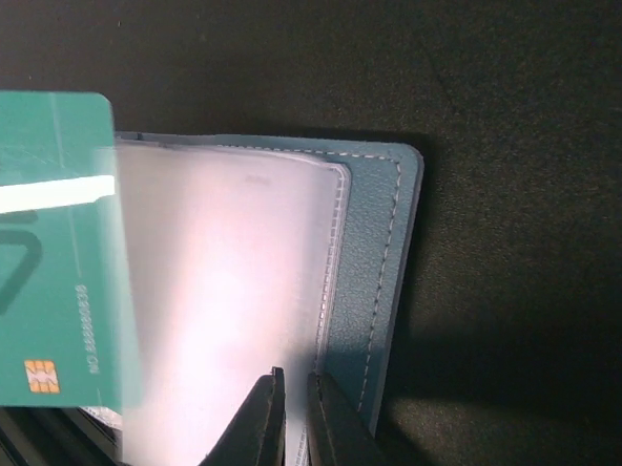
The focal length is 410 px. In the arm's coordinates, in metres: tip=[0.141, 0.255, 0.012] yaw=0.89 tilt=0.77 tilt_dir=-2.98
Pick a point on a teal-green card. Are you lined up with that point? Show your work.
Teal-green card: pixel (33, 340)
Spot straight below the gripper: (301, 393)
Offset right in the picture ≈ -0.061 m
Offset up in the picture ≈ 0.011 m
Picture right, in the arm's axes = (cos(yaw), sin(yaw)) = (cos(0.89), sin(0.89)) = (0.629, 0.777)
Picture up, in the arm's axes = (-sin(yaw), cos(yaw)) = (-0.777, 0.629)
Move = offset right × picture right + offset up × picture up = -0.061 × (0.629, 0.777) + 0.011 × (-0.777, 0.629) = (-0.047, -0.040) m
Target = tip + move = (0.141, 0.255) + (-0.047, -0.040) = (0.094, 0.215) m
Length of the move = √((-0.047)² + (-0.040)²) = 0.062 m
Lined up (within 0.02 m)? 0.062 ≥ 0.02, so no
